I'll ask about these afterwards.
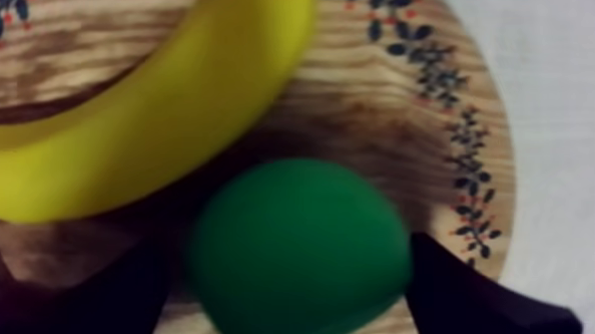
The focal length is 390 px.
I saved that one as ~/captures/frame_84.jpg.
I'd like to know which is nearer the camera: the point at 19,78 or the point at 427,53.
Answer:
the point at 19,78
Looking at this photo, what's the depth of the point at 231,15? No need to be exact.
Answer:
approximately 0.09 meters
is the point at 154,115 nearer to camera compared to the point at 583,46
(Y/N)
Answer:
Y
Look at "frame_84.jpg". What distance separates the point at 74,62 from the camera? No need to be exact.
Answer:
approximately 0.10 meters
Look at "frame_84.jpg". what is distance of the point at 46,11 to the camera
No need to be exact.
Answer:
approximately 0.09 meters
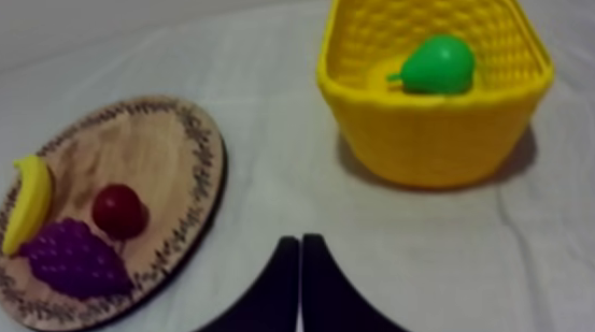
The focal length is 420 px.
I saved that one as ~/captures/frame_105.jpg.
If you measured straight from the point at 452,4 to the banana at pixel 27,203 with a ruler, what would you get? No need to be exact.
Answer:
approximately 0.49 meters
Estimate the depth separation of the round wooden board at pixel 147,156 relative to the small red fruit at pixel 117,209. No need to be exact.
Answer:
approximately 0.09 meters
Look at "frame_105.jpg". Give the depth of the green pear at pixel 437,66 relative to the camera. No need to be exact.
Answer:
approximately 0.38 meters
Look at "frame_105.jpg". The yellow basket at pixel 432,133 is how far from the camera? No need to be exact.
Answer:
approximately 0.27 meters
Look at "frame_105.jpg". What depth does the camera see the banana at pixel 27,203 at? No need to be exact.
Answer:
approximately 0.38 meters
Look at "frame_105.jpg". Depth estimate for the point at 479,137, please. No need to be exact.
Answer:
approximately 0.27 meters
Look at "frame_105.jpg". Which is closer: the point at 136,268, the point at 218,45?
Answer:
the point at 136,268
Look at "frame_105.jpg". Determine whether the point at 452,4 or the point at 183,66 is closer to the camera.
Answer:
the point at 452,4
